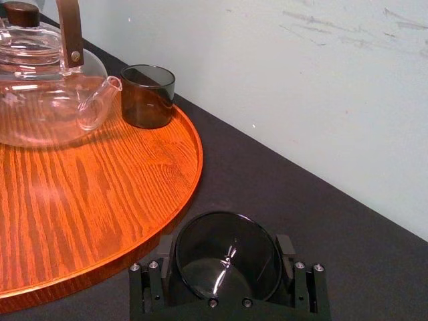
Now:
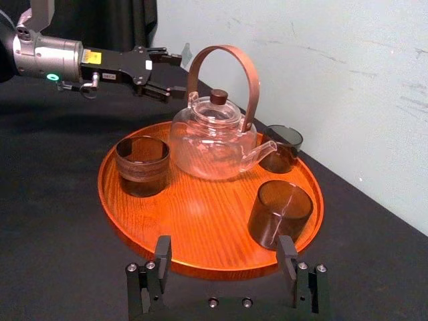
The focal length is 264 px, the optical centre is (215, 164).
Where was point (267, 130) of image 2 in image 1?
[129, 71]
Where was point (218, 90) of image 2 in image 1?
[20, 3]
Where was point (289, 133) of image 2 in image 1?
[157, 73]
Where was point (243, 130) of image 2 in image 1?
[66, 64]
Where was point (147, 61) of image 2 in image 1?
out of view
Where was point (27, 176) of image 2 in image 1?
out of view
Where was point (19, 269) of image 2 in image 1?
out of view
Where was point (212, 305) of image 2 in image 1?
on the gripper
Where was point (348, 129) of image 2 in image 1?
[232, 64]
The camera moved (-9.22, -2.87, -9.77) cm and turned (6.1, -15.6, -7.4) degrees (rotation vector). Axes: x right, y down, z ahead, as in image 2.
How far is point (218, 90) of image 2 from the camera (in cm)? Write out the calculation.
Same point in image 1: (20, 3)
Lens distortion: small
Corrected for the turn = (20, 3) rotated by (-6.1, 15.6, 7.4) degrees = (137, 42)
Shift in x = 137 - 218 = -81 px
Pixels from centre = 137 - 215 = -78 px
Depth = (focal length * move right - pixels from centre * move ahead) / shift = (264 * (-9.22) - (-78) * (-9.77)) / (-81) = (-2434.08 - 762.06) / (-81) = -3196.14 / (-81) = 39.5 cm
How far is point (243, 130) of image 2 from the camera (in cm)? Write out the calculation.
Same point in image 1: (66, 64)
Lens distortion: small
Corrected for the turn = (66, 64) rotated by (-6.1, 15.6, 7.4) degrees = (163, 91)
Shift in x = 163 - 243 = -80 px
Pixels from centre = 163 - 215 = -52 px
Depth = (focal length * move right - pixels from centre * move ahead) / shift = (264 * (-9.22) - (-52) * (-9.77)) / (-80) = (-2434.08 - 508.04) / (-80) = -2942.12 / (-80) = 36.8 cm
